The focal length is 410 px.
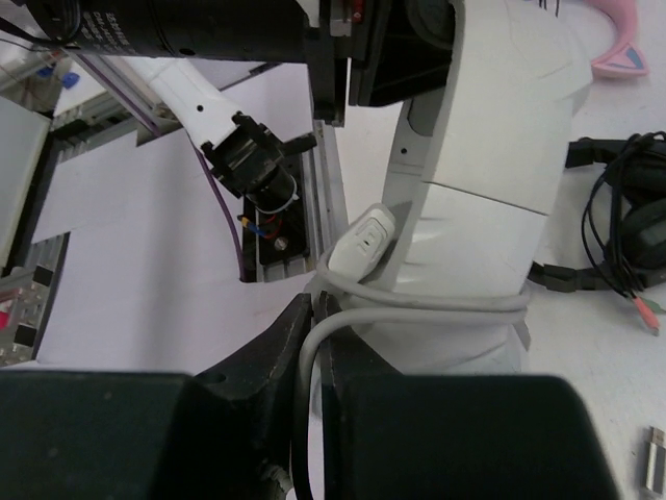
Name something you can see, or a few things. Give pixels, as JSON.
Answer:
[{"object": "white band", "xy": [489, 135]}, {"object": "thin grey headphone cable", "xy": [308, 359]}]

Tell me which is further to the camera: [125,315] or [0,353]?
[0,353]

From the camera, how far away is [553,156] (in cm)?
11.7

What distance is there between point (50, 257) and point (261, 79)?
0.504 metres

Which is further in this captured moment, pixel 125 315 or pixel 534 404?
pixel 125 315

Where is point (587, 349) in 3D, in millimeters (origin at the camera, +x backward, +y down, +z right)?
(-355, 82, 224)

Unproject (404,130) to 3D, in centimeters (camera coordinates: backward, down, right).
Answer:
(-24.9, -7.7, 4.3)

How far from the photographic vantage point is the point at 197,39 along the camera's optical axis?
0.156 metres

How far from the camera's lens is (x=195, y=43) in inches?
6.20

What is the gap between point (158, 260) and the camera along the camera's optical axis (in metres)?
0.626

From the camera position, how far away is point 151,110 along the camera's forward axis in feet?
2.484

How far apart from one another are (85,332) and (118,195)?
263mm

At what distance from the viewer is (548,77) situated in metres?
0.117

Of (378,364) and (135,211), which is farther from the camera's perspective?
(135,211)

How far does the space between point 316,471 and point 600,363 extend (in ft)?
1.200

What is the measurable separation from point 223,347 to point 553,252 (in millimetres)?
389

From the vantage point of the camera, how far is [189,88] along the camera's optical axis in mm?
416

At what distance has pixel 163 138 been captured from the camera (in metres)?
0.768
